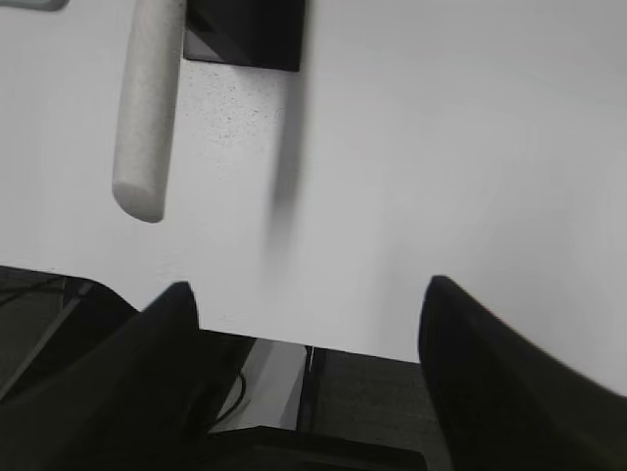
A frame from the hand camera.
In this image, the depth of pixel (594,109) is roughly 306 mm.
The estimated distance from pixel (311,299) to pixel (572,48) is 233 mm.
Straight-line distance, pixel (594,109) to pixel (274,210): 215 mm.
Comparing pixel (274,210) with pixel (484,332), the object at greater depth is pixel (274,210).
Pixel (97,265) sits 342 mm from the camera.
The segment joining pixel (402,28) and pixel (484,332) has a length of 265 mm.
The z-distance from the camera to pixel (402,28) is 312 mm.
